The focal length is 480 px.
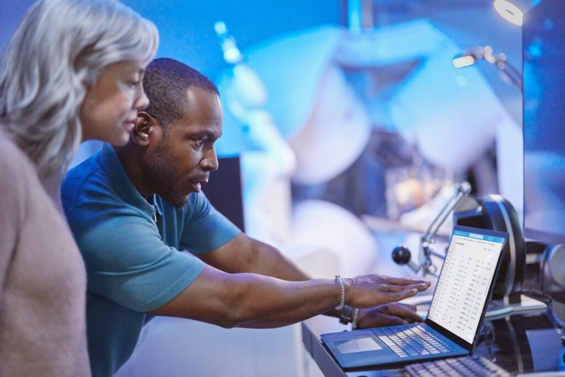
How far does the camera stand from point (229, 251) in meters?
1.27

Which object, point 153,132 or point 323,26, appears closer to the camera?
point 153,132

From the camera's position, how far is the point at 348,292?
3.12ft

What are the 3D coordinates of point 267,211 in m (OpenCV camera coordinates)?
(-0.12, 0.18, 3.90)

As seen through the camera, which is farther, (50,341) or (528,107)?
(528,107)

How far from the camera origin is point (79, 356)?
0.75 meters

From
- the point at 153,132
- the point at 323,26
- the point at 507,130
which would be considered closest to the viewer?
the point at 153,132

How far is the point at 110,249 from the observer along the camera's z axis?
85cm

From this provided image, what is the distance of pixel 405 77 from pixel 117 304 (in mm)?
4405

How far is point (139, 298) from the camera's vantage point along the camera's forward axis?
85 centimetres

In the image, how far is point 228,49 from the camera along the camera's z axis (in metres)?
3.52

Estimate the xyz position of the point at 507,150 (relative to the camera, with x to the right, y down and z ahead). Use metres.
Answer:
(1.33, -0.22, 2.83)

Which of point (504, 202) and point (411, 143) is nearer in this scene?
point (504, 202)

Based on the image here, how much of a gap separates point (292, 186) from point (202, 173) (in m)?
3.87

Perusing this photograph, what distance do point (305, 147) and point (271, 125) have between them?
24.7 inches

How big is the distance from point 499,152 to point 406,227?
68.0 inches

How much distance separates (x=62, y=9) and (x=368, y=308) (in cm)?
76

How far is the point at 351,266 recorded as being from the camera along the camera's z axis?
443 cm

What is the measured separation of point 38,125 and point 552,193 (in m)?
1.00

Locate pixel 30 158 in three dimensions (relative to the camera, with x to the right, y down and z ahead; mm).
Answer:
(-370, -44, 703)

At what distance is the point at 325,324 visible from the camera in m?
1.14

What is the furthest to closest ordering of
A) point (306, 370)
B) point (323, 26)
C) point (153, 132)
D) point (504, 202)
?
point (323, 26)
point (306, 370)
point (504, 202)
point (153, 132)

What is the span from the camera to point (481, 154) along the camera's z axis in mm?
4188
